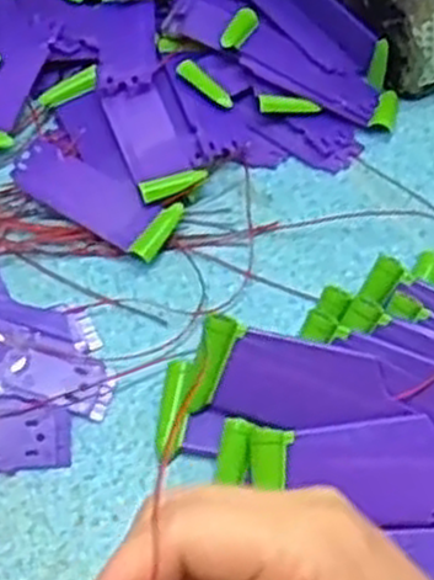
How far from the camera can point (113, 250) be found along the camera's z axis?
0.407 meters

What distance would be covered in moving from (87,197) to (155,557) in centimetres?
21.6

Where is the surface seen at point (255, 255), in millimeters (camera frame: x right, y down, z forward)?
(16, -15, 407)

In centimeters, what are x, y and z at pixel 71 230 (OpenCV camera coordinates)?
(-6.3, -2.6, 41.2)

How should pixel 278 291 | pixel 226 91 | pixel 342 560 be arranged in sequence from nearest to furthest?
1. pixel 342 560
2. pixel 278 291
3. pixel 226 91

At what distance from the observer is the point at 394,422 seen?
1.112 feet

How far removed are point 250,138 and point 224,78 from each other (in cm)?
3.4

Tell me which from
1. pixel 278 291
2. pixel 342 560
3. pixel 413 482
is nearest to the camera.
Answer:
pixel 342 560

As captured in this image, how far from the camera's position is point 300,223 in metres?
0.417

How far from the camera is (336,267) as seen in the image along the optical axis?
0.404 meters

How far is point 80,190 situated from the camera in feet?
1.363

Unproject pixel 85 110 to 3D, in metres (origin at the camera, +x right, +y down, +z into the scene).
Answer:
(-0.060, -0.083, 0.434)

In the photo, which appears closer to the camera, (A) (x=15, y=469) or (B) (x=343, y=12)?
(A) (x=15, y=469)

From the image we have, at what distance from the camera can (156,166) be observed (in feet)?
1.368

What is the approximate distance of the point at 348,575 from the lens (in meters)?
0.226

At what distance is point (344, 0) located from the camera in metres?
0.453

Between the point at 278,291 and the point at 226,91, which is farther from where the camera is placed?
the point at 226,91

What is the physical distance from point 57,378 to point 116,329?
0.034m

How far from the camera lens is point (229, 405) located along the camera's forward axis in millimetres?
355

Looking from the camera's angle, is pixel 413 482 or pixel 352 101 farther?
pixel 352 101

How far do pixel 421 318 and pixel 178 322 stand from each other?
0.319 ft

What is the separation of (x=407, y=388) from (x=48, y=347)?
13.9 cm

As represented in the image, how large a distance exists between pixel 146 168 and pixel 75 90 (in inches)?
2.23
